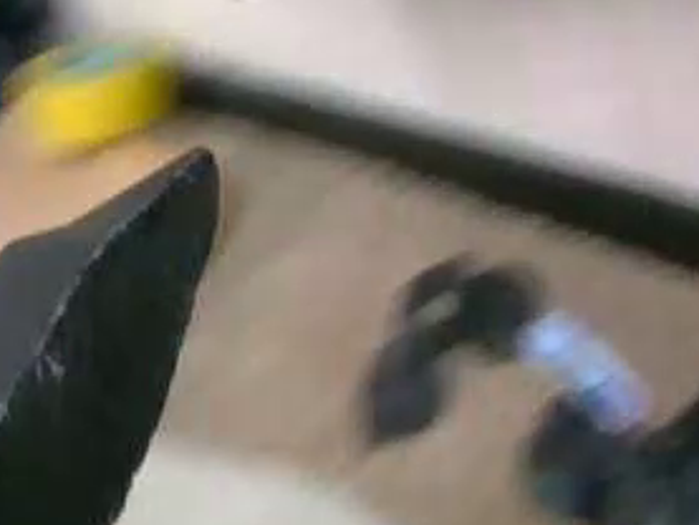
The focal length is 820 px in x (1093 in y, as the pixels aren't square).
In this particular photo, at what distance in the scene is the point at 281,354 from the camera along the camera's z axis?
649 mm

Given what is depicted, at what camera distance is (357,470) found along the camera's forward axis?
570mm

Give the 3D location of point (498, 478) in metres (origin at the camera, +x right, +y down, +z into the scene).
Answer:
(0.096, 0.103, 0.525)

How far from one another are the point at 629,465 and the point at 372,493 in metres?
0.169

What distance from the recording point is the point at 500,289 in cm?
59.7

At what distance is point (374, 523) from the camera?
54.4 cm

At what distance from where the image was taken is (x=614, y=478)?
1.608 ft

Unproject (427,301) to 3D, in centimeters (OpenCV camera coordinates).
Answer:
(6.0, 2.1, 61.9)

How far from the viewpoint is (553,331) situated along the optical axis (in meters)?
0.560

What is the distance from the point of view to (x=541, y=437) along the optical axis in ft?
1.721

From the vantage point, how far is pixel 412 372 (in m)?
0.592

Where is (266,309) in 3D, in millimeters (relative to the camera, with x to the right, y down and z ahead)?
(-64, 27, 681)

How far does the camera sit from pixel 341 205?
0.709 m
